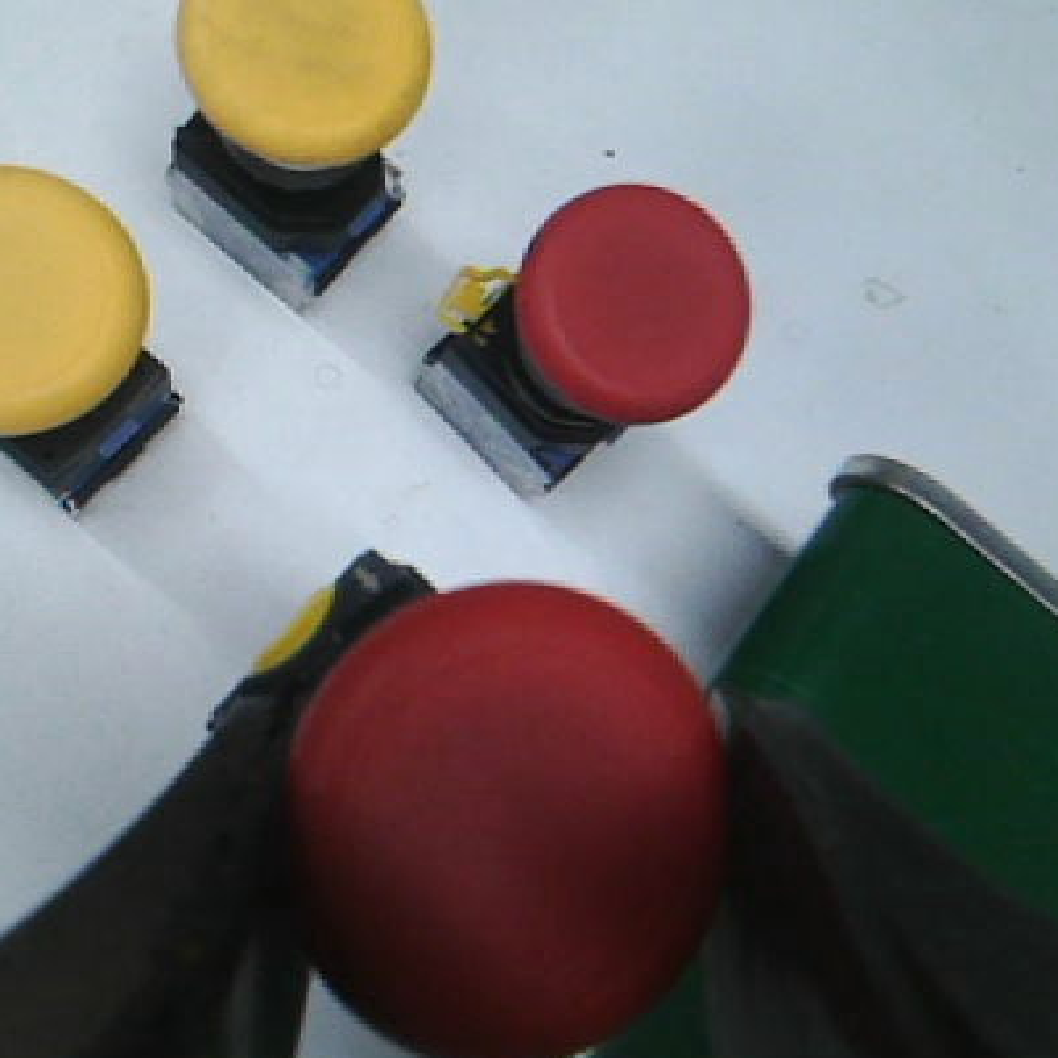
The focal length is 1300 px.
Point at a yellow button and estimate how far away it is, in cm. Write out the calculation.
Location: (1, 278)
Opposite edges: (3, 167), (3, 434)
Size in pixels = 434 - 167 = 267 px
True size ≈ 3.8 cm
Depth = focal length · true size / size in pixels = 1300 · 3.8 / 267 = 18.5 cm
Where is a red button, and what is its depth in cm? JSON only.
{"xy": [510, 758], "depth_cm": 10.8}
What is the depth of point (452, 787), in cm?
10.7
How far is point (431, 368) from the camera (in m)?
0.253
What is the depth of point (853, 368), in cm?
29.3
